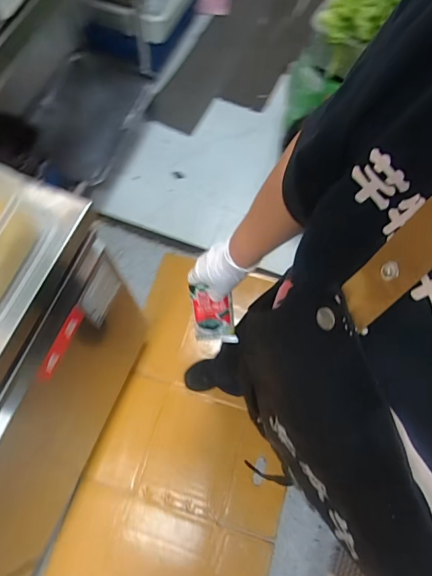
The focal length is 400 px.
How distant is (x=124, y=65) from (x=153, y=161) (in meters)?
0.485

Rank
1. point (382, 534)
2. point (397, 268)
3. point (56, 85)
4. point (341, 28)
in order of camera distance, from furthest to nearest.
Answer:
point (56, 85), point (341, 28), point (382, 534), point (397, 268)

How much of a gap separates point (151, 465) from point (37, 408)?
0.395 m

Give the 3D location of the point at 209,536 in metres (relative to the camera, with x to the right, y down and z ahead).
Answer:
(-0.021, 0.721, 1.132)

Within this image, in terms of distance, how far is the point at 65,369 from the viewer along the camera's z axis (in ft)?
4.218

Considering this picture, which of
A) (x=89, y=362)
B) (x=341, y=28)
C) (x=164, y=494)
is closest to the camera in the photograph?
(x=341, y=28)

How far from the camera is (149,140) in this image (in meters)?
1.569

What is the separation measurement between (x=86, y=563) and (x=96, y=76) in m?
1.739

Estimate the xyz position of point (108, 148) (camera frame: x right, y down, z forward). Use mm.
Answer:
(-386, -496, 1481)

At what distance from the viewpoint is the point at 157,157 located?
5.145ft

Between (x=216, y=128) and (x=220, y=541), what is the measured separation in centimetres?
144.5

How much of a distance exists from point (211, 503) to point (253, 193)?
3.570 ft

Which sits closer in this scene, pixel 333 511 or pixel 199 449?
pixel 333 511

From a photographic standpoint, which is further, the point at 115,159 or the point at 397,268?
the point at 115,159

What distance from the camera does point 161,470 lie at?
3.908 feet

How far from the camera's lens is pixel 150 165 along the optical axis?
155.8 cm

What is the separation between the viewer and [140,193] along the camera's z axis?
5.050 ft

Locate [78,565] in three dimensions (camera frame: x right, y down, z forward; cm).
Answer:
(-39.6, 79.6, 110.9)

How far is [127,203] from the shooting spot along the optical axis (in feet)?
5.019

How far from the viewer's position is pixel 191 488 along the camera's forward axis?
1.178 metres

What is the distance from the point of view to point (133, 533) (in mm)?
1134

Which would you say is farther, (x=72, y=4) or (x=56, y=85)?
(x=56, y=85)

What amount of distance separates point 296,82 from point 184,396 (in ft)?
3.371
